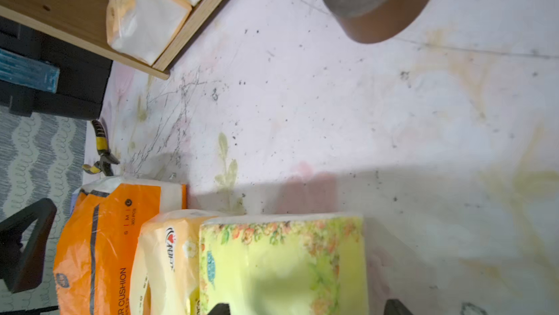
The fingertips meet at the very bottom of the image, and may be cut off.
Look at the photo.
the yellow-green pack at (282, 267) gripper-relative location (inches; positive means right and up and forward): [-0.4, 0.6, 0.3]
